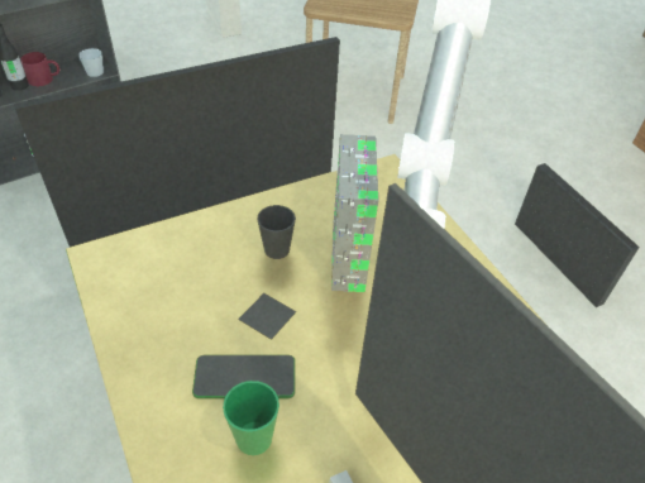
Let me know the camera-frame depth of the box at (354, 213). It's roughly 93.4cm from the lens.
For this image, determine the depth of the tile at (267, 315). Looks like 102.7cm.
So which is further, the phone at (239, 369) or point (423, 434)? The phone at (239, 369) is the more distant one.
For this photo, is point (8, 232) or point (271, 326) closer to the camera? Point (271, 326) is closer.
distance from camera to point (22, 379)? 174.8cm.
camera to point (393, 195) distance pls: Close to 54.1cm.
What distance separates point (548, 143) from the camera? 264.3cm from the camera.
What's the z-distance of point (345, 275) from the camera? I'd say 104.1cm.
